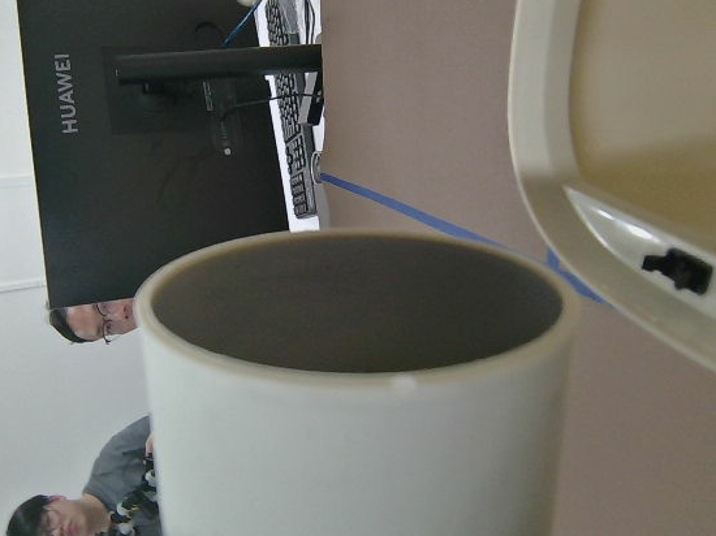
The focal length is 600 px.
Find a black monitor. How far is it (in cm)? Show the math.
Pixel: (156, 172)
Opposite edges: (29, 114), (267, 88)
Size in the image = √((267 − 29)² + (114 − 88)²) = 239 px
Real size ≈ 31.4 cm
Distance = focal length × real size / size in the image = 600 × 31.4 / 239 = 78.8 cm
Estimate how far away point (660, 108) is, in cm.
17.2
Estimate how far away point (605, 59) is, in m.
0.174
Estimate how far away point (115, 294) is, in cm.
74.5
